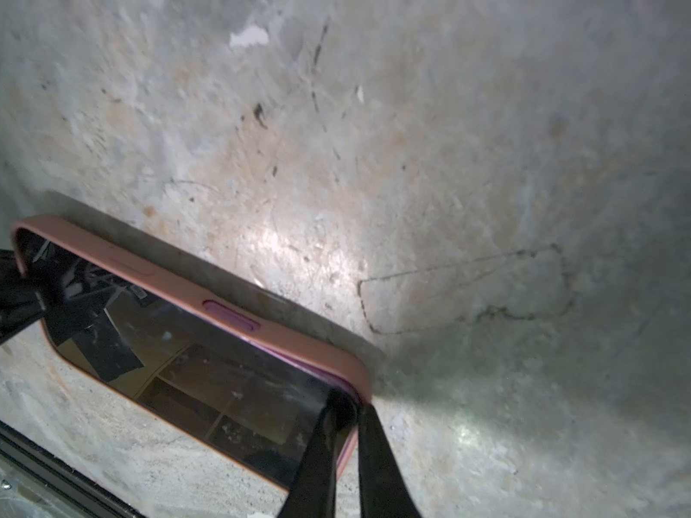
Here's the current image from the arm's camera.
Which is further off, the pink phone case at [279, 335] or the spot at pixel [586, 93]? the pink phone case at [279, 335]
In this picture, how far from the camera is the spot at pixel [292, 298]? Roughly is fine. roughly 10 centimetres
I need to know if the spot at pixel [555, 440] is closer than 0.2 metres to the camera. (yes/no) yes
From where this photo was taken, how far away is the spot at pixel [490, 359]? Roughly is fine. roughly 9 centimetres
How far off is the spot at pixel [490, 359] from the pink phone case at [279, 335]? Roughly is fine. roughly 7 centimetres
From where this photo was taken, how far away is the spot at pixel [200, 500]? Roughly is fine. roughly 18 centimetres
